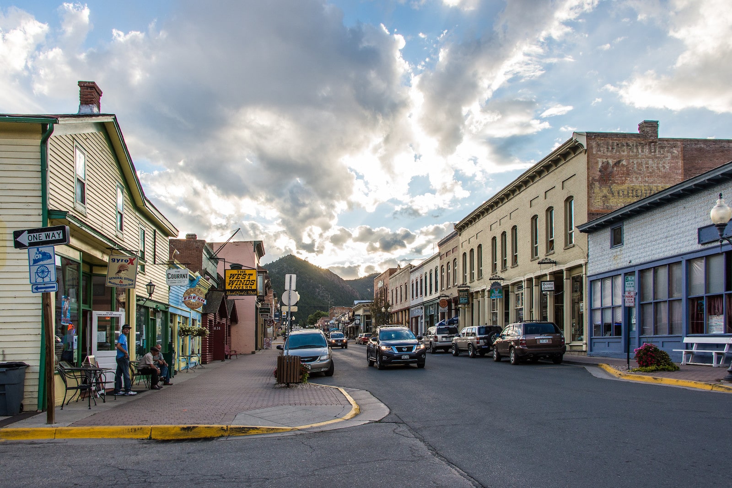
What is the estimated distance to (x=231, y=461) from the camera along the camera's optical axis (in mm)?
6945

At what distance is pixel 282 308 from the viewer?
27000 mm

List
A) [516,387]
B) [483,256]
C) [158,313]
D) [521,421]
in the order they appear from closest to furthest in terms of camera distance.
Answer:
1. [521,421]
2. [516,387]
3. [158,313]
4. [483,256]

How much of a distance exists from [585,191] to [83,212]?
72.2 ft

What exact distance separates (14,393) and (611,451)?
9818mm

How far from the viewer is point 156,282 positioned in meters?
20.2

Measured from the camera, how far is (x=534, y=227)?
34500mm

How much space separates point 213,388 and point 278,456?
8.59 meters

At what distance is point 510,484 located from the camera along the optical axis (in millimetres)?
5645

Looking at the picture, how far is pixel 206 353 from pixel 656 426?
2504 centimetres

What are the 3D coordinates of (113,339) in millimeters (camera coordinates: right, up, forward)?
(-6518, -2476, 15133)

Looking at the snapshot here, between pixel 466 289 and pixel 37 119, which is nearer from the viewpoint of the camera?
pixel 37 119

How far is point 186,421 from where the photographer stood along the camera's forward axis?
30.5ft

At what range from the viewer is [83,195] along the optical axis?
527 inches

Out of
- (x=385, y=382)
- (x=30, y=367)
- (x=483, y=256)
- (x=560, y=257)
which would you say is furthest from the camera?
(x=483, y=256)

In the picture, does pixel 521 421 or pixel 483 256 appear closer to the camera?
pixel 521 421

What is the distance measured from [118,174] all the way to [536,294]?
2465 centimetres

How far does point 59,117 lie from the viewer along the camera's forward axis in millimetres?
11500

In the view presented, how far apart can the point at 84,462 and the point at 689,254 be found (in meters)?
19.4

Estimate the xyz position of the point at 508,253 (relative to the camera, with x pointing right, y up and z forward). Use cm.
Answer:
(934, -61, 3828)

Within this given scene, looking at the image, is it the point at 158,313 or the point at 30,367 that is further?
the point at 158,313

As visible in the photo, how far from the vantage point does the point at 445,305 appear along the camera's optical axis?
1885 inches

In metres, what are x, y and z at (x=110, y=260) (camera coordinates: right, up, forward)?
(-6.04, -0.38, 13.87)
